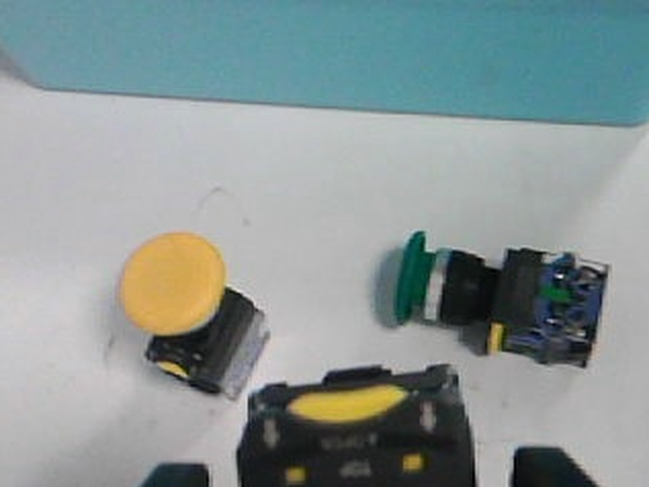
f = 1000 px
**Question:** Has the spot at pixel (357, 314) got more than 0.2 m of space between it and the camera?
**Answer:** yes

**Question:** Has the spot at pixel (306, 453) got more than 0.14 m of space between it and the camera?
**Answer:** no

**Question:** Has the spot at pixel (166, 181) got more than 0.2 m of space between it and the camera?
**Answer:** yes

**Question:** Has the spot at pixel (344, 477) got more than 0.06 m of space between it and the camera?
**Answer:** yes

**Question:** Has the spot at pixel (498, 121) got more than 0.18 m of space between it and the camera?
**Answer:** yes

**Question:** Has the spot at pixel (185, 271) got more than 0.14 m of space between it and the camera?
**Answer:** yes

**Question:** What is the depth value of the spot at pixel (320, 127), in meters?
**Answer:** 0.448 m

